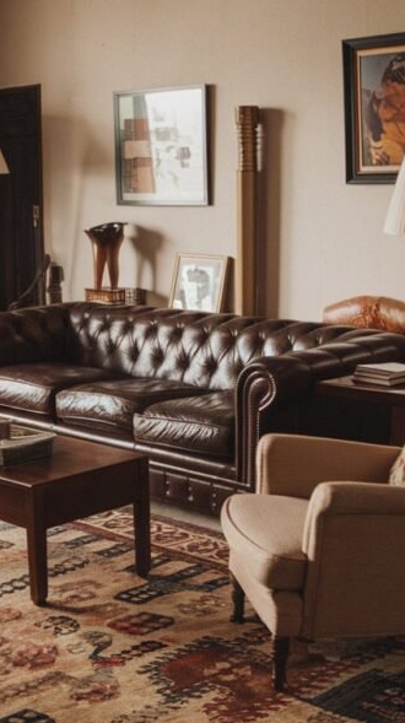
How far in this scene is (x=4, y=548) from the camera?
15.3 ft

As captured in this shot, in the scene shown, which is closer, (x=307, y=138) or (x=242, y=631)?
(x=242, y=631)

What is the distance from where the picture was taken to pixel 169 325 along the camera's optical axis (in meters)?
6.15

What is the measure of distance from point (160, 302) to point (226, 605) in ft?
11.9

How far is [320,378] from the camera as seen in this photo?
4694 millimetres

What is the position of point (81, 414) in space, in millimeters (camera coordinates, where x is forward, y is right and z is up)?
(5588, -601, -262)

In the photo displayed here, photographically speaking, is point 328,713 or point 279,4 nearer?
point 328,713

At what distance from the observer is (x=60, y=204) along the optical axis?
8.00m

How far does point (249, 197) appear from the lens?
21.8 ft

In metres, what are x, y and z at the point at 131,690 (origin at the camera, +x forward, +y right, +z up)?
(3.31, -0.21, -0.97)

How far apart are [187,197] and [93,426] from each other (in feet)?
6.98

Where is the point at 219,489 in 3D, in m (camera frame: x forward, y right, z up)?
(4.89, 0.07, -0.55)

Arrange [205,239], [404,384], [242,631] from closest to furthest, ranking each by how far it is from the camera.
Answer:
[242,631]
[404,384]
[205,239]

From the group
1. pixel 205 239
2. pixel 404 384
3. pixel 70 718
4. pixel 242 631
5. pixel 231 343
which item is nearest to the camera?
pixel 70 718

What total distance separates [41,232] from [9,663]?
5028 mm

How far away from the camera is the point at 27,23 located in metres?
8.03

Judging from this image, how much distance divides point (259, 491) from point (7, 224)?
5.07 metres

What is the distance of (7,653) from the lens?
11.7ft

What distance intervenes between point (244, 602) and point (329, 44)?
3.58 m

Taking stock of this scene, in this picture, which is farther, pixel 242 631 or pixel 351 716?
pixel 242 631

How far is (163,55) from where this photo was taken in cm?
719

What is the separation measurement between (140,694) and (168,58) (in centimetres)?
484

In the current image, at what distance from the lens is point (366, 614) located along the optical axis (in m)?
3.28
